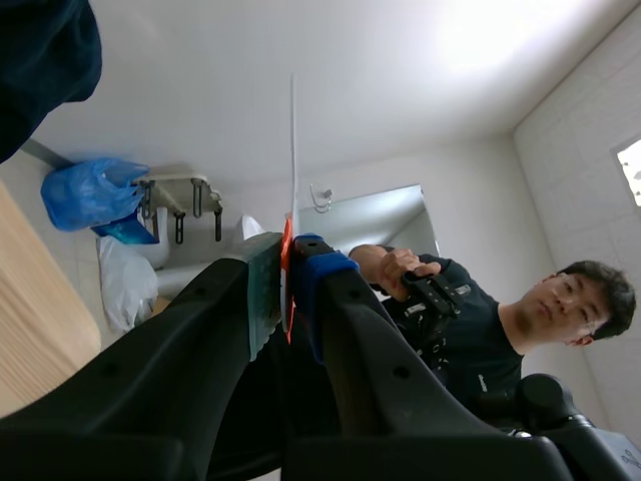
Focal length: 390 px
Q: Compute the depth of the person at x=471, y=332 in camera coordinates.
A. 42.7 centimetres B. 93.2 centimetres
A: B. 93.2 centimetres
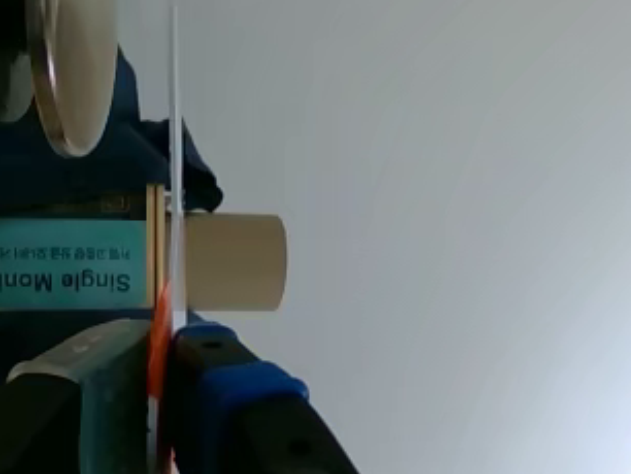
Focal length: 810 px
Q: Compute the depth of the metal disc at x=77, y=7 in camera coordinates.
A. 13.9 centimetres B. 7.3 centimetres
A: A. 13.9 centimetres
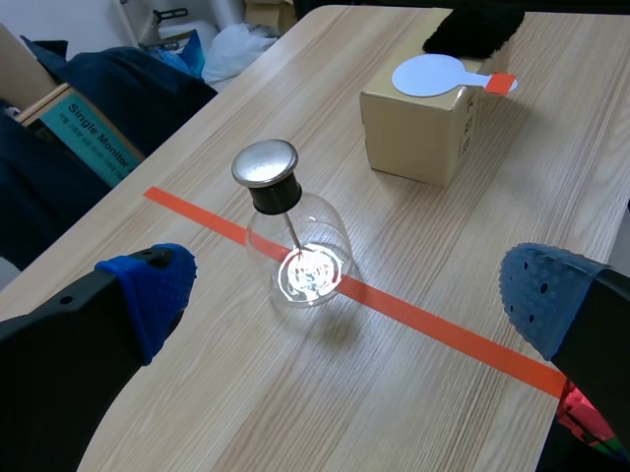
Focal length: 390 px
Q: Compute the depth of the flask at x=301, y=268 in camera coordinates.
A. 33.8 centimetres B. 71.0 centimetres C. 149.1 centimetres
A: A. 33.8 centimetres
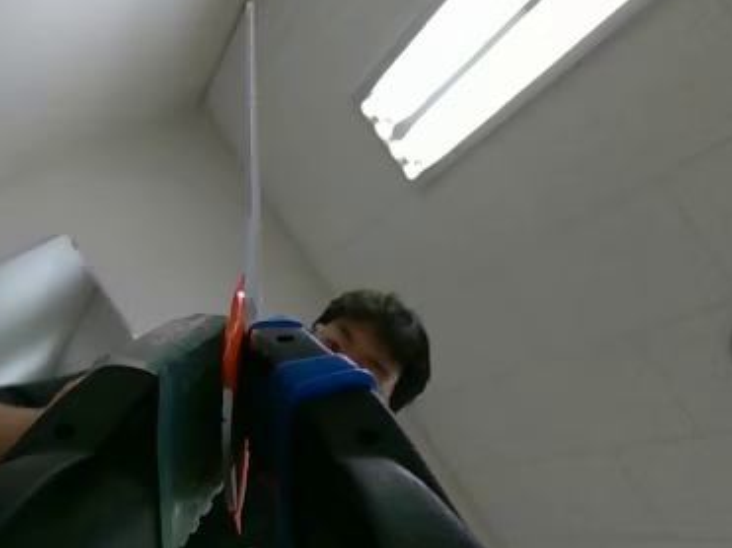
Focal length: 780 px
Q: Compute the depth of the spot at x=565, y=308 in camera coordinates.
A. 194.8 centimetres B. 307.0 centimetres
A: A. 194.8 centimetres
